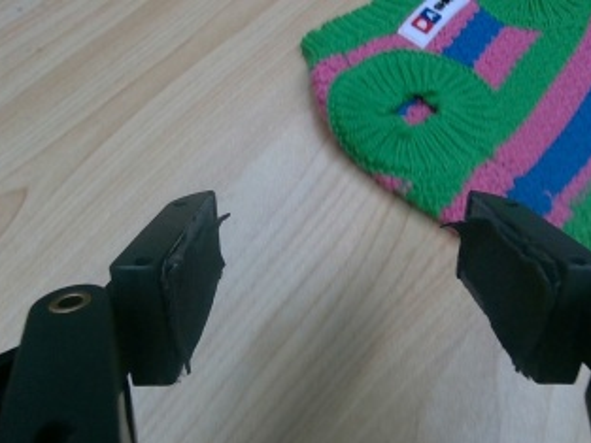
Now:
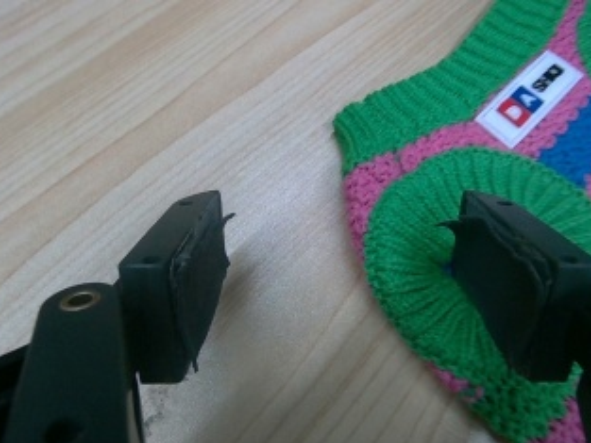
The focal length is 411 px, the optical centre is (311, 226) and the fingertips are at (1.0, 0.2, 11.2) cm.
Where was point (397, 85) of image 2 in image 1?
[343, 17]
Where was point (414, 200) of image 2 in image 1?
[358, 81]
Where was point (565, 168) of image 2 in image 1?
[460, 57]
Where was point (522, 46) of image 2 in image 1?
out of view
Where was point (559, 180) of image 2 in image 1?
[456, 65]
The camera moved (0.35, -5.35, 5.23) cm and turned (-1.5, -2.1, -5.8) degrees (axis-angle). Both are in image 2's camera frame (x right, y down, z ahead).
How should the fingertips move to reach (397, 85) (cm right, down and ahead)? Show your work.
In image 1: (343, 17)
Lens distortion: small
Corrected for the turn = (343, 17) rotated by (1.5, 2.1, 5.8) degrees = (381, 7)
Parallax in y = 7 - 85 = -78 px
Pixels from centre = 7 - 226 = -219 px
Depth = (focal length * move down - pixels from centre * move ahead) / parallax = (411 * (-5.35) - (-219) * 5.23) / (-78) = (-2198.85 - (-1145.37)) / (-78) = -1053.48 / (-78) = 13.5 cm
Right of the camera = (x - centre x) * depth / focal length = (397 - 311) * 13.5 / 411 = 2.8 cm
Down from the camera = (y - centre y) * depth / focal length = (85 - 226) * 13.5 / 411 = -4.6 cm
From the fingertips = (right, down, depth) - fingertips = (2.8, -4.6, 13.5) - (1.0, 0.2, 11.2) = (1.8, -4.8, 2.3) cm
Would closing now pinch that exact spot? no
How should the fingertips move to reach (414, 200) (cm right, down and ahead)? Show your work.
In image 1: (358, 81)
Lens distortion: small
Corrected for the turn = (358, 81) rotated by (1.5, 2.1, 5.8) degrees = (389, 74)
Parallax in y = 74 - 200 = -126 px
Pixels from centre = 74 - 226 = -152 px
Depth = (focal length * move down - pixels from centre * move ahead) / parallax = (411 * (-5.35) - (-152) * 5.23) / (-126) = (-2198.85 - (-794.96)) / (-126) = -1403.89 / (-126) = 11.1 cm
Right of the camera = (x - centre x) * depth / focal length = (414 - 311) * 11.1 / 411 = 2.8 cm
Down from the camera = (y - centre y) * depth / focal length = (200 - 226) * 11.1 / 411 = -0.7 cm
From the fingertips = (right, down, depth) - fingertips = (2.8, -0.7, 11.1) - (1.0, 0.2, 11.2) = (1.8, -0.9, -0.1) cm
Would closing now pinch that exact spot? yes
